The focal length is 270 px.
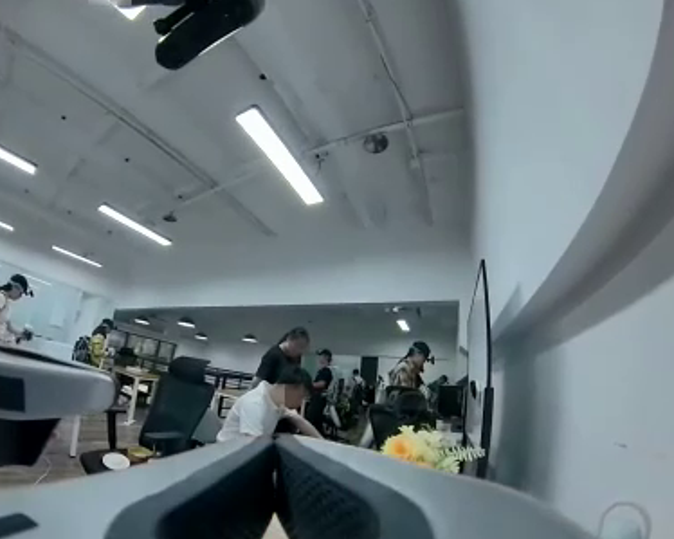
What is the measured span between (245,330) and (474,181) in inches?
189.36

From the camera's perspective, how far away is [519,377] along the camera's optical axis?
62.33 inches

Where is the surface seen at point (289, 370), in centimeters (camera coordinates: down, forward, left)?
(63.0, 159.8, 28.4)

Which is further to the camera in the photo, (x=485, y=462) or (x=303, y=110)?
(x=303, y=110)

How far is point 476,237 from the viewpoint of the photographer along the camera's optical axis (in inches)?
97.80

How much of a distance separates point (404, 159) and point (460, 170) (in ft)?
1.75

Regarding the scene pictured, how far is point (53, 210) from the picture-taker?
3997 millimetres

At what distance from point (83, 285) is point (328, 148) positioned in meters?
6.02

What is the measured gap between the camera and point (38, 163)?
8.923 feet

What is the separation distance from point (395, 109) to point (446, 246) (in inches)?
66.37

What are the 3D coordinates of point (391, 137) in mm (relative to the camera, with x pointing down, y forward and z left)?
(-1173, 2398, -517)

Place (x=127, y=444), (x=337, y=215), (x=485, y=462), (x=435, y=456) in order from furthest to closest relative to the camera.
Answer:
(x=337, y=215), (x=127, y=444), (x=485, y=462), (x=435, y=456)

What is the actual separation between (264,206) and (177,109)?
176.4 centimetres

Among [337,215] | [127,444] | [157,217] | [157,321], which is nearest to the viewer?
[127,444]

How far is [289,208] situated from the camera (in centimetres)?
376.3

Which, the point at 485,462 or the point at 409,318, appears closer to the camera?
the point at 485,462

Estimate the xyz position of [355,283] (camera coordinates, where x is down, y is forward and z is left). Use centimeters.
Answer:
(18.3, 355.7, -24.8)

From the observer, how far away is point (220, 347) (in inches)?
203.35

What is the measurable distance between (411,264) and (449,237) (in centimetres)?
55.5

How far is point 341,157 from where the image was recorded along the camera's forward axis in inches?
104.05

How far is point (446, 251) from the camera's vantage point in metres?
3.24

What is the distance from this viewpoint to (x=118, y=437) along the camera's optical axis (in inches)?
88.31

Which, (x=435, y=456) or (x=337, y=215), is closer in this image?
(x=435, y=456)
